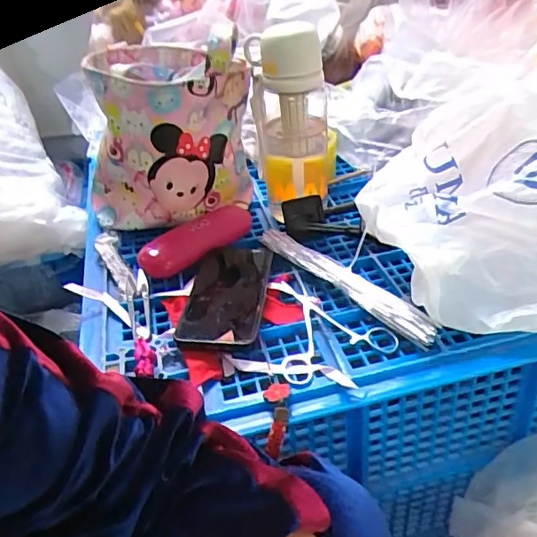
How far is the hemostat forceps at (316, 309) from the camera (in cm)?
52.8
